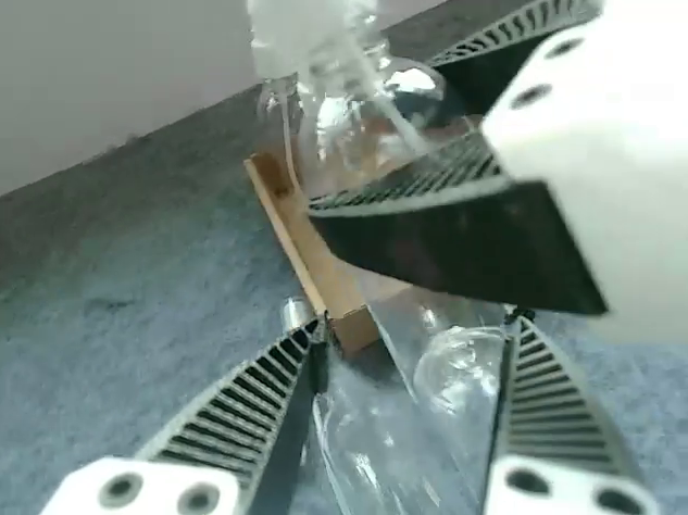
How far does the camera sit from the point at (x=8, y=116) in centimetres? Answer: 39.9 cm
the depth at the point at (x=80, y=221) in centimetres? Answer: 39.5 cm
Find the distance between the point at (x=130, y=171) and the camera. I need it in centimetres. Answer: 42.2 cm
If I'm looking through this camera, how far away is the point at (x=23, y=72) in centimetres? Answer: 38.2 cm
